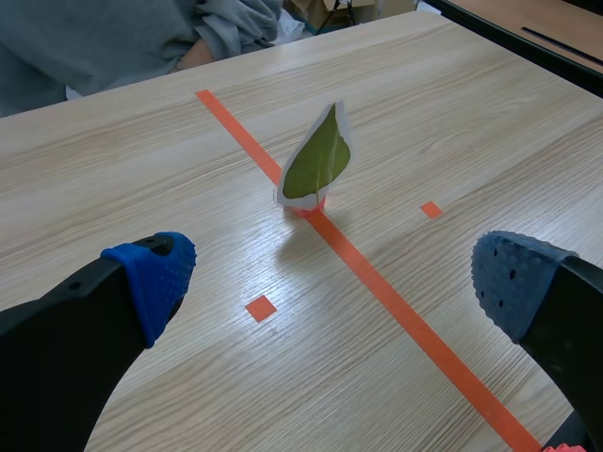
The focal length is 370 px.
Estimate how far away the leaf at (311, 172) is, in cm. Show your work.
True span ≈ 8.4 cm
Edges: (293, 199), (346, 123)
Apparent span = √((346 - 293)² + (199 - 123)²) = 93 px
Depth = focal length × true span / apparent span = 370 × 8.4 / 93 = 33.4 cm
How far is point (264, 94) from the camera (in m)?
0.516
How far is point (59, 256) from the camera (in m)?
0.336
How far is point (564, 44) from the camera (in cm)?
71.0
